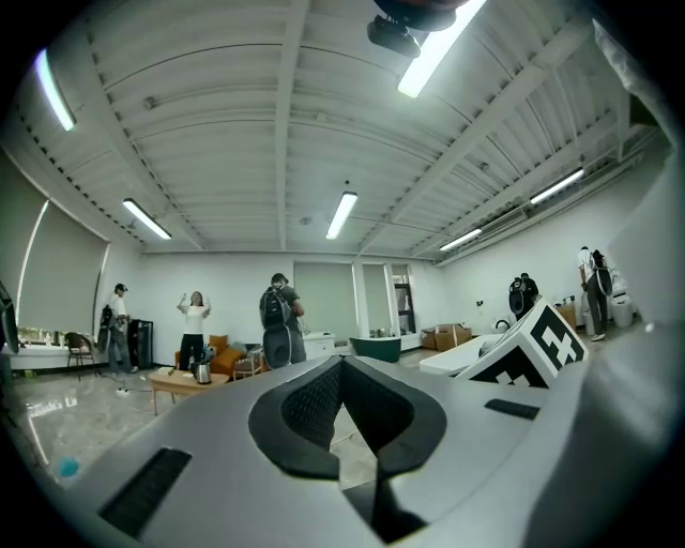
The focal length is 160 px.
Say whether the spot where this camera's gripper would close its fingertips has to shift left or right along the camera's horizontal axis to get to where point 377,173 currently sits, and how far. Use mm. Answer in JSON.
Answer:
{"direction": "right", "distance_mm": 456}

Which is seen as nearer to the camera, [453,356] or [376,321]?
[453,356]

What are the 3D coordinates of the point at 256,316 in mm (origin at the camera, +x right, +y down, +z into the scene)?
(-1861, 894, 3188)

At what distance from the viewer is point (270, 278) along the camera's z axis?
348.1 cm

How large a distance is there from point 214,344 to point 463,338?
5423mm

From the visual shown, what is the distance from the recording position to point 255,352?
216.1 centimetres

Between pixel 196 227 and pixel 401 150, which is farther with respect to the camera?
pixel 196 227

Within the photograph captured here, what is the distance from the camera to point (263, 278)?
11.252 feet

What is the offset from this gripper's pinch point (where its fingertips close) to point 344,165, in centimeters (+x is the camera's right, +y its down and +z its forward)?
(0.9, -141.7, 167.2)

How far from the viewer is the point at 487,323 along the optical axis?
3503mm

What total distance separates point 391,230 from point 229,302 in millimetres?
3882

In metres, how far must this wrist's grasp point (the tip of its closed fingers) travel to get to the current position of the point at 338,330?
4.010

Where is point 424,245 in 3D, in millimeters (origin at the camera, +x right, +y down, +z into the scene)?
(2213, -796, 4073)

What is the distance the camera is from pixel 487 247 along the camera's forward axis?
3565 millimetres

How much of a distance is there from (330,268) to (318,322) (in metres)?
1.414

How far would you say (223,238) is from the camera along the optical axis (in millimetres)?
3038

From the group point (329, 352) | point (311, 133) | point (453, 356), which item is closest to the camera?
point (311, 133)

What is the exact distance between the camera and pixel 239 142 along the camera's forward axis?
4.135ft

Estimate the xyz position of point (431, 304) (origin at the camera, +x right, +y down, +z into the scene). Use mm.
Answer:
(2829, 942, 4710)

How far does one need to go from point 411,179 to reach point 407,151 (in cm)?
50.4

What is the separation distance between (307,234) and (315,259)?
0.766m

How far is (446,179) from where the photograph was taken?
1.962 meters

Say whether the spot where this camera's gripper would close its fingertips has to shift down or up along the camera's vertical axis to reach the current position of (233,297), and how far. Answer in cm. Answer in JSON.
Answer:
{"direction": "down", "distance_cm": 42.7}

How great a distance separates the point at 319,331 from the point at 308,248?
6.518 ft

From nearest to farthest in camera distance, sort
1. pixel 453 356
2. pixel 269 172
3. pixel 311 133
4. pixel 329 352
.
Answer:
pixel 311 133 < pixel 453 356 < pixel 269 172 < pixel 329 352

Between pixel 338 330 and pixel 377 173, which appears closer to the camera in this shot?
pixel 377 173

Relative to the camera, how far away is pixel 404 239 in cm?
391.9
